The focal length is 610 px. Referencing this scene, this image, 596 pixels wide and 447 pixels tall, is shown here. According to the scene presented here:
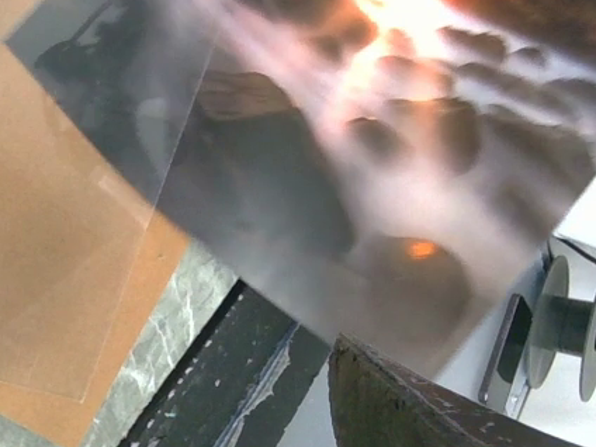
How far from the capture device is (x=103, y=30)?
0.309 meters

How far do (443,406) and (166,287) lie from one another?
278mm

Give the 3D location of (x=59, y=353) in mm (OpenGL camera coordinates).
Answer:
(-123, -67, -296)

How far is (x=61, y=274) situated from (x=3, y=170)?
61 millimetres

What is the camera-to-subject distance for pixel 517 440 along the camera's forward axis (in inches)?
3.43

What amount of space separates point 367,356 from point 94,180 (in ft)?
0.735

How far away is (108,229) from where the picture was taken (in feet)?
1.041

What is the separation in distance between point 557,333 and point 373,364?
86.8cm

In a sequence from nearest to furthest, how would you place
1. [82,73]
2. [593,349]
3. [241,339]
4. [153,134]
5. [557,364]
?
[82,73] < [153,134] < [241,339] < [593,349] < [557,364]

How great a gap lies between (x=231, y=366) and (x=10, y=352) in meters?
0.167

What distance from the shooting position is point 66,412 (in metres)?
0.300

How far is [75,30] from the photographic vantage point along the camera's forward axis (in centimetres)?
29.5

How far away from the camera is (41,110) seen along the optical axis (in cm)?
28.2

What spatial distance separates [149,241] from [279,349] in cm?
15.0

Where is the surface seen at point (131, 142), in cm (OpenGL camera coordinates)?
(-9.2, 4.5, -32.8)

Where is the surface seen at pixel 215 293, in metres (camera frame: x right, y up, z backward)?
(-0.054, -0.045, -0.393)

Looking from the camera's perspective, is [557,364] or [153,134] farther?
[557,364]

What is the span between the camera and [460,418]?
9.5cm

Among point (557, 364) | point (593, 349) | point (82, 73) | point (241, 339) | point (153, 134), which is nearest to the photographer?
point (82, 73)

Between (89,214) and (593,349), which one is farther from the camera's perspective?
(593,349)

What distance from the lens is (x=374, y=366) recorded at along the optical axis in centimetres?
12.0

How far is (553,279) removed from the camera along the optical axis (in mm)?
944

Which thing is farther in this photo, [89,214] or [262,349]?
[262,349]
